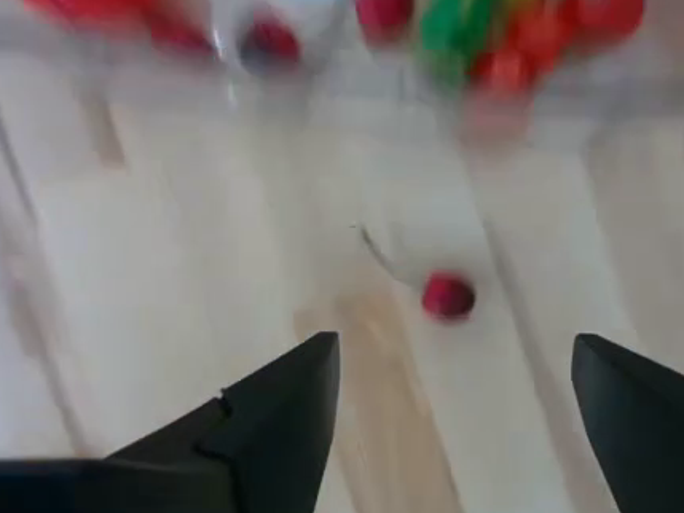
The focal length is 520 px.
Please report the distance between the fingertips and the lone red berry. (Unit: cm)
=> 8.6 centimeters
